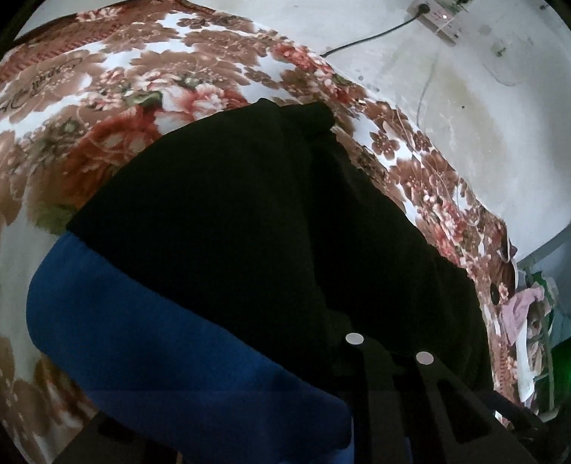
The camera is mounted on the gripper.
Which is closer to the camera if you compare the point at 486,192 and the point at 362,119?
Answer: The point at 362,119.
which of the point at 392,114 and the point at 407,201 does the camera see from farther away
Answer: The point at 392,114.
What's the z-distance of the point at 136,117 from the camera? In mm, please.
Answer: 184 millimeters.
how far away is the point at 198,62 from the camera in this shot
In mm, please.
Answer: 310 millimeters.
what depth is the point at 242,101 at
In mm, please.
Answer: 298 millimeters.
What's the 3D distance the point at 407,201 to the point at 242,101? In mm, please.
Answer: 376 millimeters.
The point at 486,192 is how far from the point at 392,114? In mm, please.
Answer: 525 millimeters.
